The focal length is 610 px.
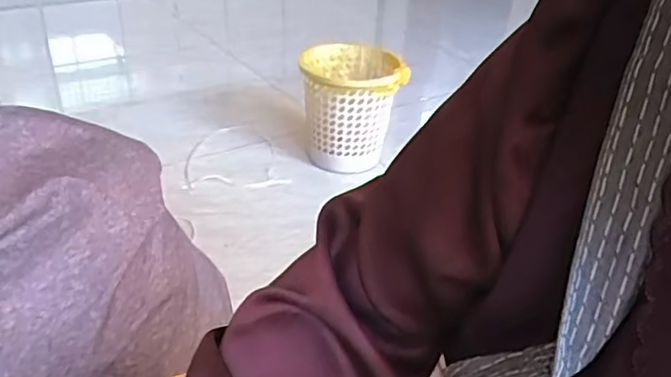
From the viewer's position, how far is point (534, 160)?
0.805 ft

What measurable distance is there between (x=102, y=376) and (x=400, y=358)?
486mm

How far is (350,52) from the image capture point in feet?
6.065

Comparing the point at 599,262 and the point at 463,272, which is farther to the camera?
the point at 463,272

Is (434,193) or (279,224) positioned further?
(279,224)

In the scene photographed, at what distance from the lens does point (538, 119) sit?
0.782ft

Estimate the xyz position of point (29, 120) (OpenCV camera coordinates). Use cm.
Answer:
(-40.7, -9.0, 81.1)

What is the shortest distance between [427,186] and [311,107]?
1408mm

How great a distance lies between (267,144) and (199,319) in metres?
1.024

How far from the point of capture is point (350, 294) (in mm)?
348

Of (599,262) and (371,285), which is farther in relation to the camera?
(371,285)

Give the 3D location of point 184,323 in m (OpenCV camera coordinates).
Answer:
(-0.206, 0.184, 0.834)

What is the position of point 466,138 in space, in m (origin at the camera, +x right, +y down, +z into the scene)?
(0.060, -0.023, 0.280)

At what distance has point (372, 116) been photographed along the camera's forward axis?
1676mm

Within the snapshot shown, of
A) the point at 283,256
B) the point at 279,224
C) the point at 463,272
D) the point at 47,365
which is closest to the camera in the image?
the point at 463,272

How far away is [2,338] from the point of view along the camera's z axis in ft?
2.119

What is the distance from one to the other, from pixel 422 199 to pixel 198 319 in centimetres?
65.8

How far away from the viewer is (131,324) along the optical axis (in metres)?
0.735

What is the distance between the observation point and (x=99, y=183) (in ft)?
2.465

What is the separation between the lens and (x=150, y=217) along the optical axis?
0.790m

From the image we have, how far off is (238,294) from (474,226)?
3.305 ft

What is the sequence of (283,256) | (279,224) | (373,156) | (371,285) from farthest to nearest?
(373,156) → (279,224) → (283,256) → (371,285)

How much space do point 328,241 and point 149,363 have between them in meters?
0.508
